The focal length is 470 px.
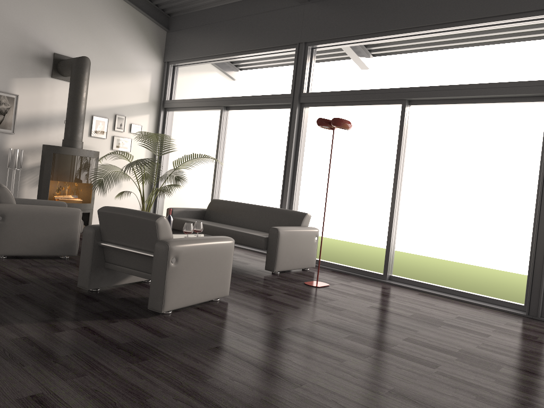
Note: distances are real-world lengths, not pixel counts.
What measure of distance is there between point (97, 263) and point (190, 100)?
4943mm

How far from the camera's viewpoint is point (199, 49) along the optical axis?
8.13m

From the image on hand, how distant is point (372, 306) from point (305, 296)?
0.62 metres

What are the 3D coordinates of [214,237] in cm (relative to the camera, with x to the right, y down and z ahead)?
(-47, 42, 387)

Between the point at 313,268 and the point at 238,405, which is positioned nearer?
the point at 238,405

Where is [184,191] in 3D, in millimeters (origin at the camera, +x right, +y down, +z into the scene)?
(-1758, 115, 9415)

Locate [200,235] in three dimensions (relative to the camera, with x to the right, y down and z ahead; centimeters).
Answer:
(-82, 57, 538)

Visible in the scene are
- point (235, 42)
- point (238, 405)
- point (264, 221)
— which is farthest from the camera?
point (235, 42)

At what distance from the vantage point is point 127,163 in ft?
27.5

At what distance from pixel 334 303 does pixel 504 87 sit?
113 inches

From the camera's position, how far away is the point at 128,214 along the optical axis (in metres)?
3.56

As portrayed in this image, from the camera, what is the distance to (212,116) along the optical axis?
982 centimetres

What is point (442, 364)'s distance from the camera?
3018mm

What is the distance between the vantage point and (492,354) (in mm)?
3338

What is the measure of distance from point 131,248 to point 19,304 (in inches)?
32.7

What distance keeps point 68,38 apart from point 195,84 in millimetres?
2615

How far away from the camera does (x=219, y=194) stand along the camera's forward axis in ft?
25.9

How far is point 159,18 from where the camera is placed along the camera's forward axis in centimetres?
862

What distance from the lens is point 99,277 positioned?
3.82m

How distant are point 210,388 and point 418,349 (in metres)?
1.63

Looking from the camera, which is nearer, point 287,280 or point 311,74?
point 287,280

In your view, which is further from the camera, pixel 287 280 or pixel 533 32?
pixel 533 32

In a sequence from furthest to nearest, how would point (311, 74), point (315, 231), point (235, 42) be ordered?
point (235, 42)
point (311, 74)
point (315, 231)
